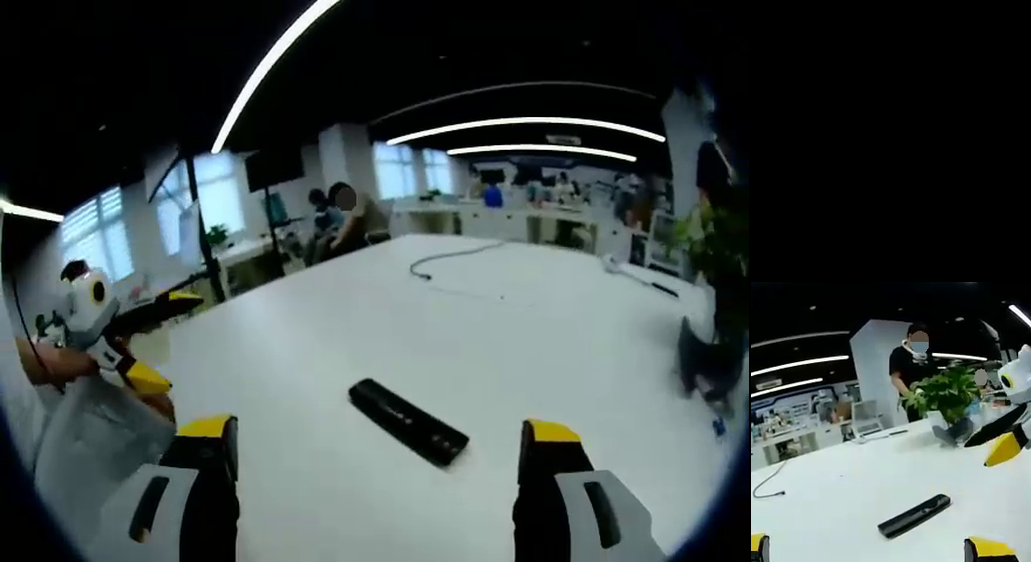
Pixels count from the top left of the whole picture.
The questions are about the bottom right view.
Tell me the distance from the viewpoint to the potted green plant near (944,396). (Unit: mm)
Its depth is about 769 mm.
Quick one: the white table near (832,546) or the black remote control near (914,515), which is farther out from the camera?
The black remote control lies farther out.
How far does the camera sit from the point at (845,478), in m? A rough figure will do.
0.59 m or so.
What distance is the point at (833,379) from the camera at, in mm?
5601 mm or so.
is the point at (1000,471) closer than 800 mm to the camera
Yes.
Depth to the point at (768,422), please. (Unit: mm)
It's 4626 mm away.
